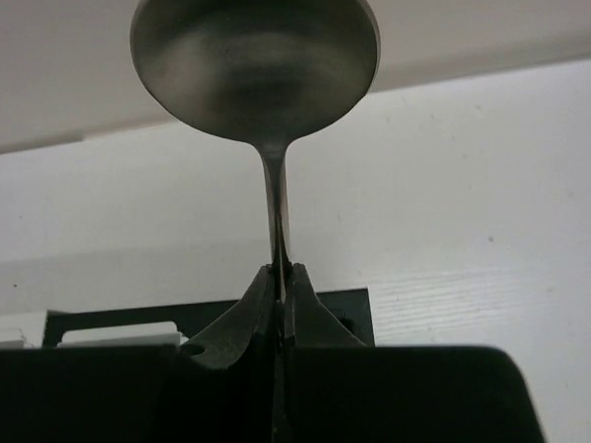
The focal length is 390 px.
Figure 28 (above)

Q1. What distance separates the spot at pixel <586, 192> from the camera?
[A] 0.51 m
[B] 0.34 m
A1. [B]

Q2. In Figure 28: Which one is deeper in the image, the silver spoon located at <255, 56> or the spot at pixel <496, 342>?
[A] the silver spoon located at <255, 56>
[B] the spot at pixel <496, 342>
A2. [B]

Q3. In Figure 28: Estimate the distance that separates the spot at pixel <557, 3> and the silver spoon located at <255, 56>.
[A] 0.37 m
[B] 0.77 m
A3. [A]

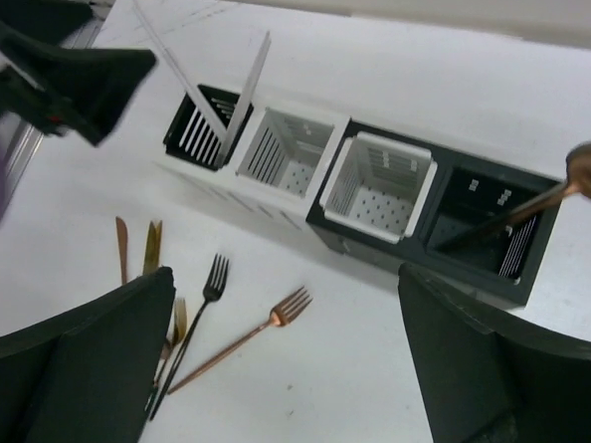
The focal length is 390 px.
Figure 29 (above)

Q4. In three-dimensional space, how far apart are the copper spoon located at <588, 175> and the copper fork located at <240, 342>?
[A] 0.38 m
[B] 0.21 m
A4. [A]

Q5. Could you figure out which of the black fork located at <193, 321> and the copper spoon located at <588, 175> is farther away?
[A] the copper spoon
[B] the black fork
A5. [B]

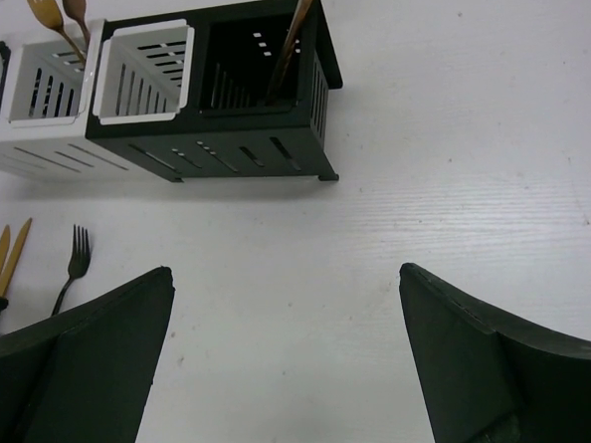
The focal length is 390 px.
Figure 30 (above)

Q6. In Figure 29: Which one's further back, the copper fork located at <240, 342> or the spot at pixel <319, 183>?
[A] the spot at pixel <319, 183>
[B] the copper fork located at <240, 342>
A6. [B]

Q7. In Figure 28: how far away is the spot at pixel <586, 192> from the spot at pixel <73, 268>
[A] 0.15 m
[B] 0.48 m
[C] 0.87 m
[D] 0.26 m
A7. [B]

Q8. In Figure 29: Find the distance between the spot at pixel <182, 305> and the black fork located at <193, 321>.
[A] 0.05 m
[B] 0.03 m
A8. [B]

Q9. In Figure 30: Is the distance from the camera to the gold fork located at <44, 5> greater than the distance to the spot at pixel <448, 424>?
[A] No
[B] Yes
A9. [B]

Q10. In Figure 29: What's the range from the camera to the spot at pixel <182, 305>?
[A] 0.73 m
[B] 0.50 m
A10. [B]

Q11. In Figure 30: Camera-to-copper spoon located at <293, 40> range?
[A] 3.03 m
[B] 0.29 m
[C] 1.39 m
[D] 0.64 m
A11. [B]

